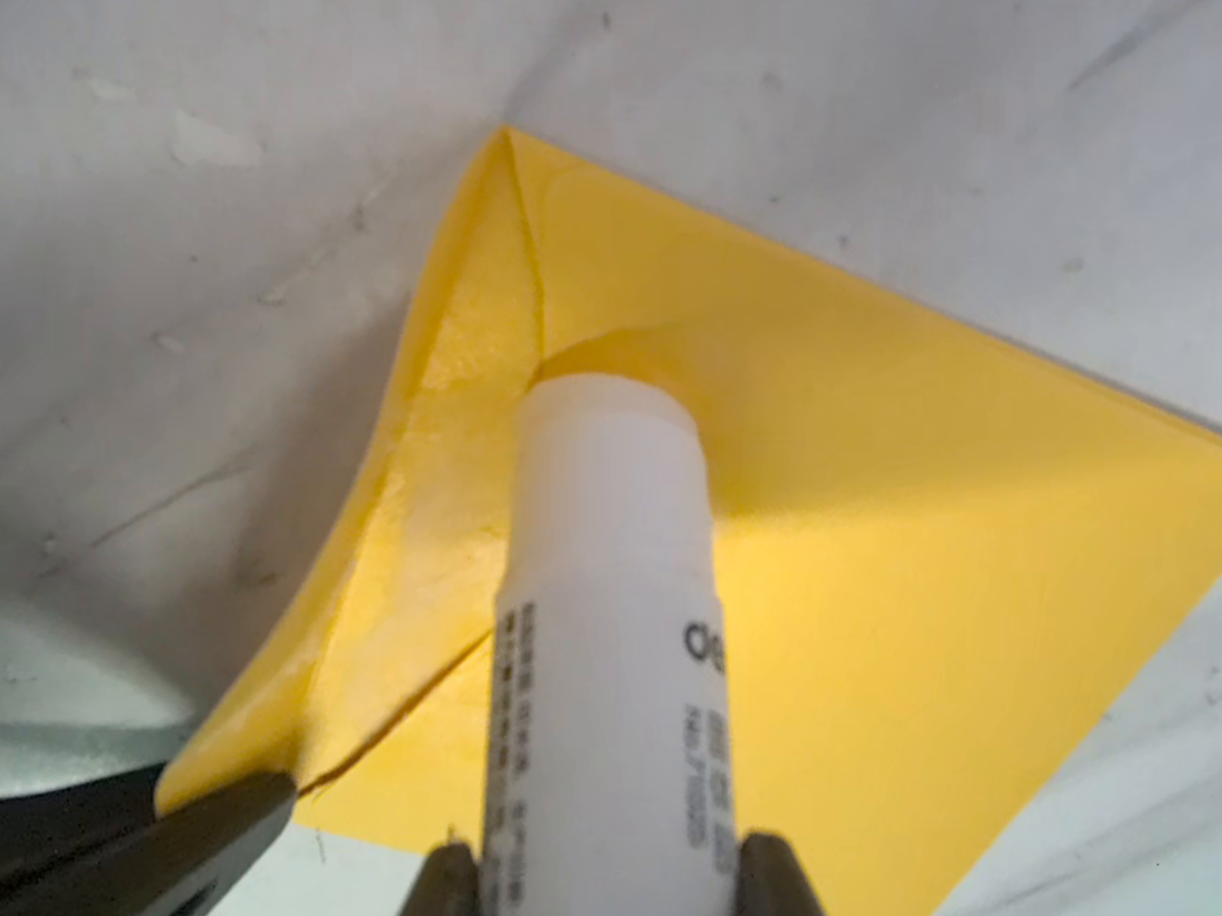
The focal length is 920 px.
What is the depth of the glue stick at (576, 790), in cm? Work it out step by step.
True size ≈ 2.3 cm
Endpoints: (486, 790), (731, 790)
Size in the image = 731 - 486 = 245 px
Distance from the camera = focal length * true size / size in the image = 920 * 2.3 / 245 = 8.6 cm
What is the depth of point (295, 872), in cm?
15.8
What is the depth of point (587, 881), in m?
0.08
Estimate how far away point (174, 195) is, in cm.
10.4
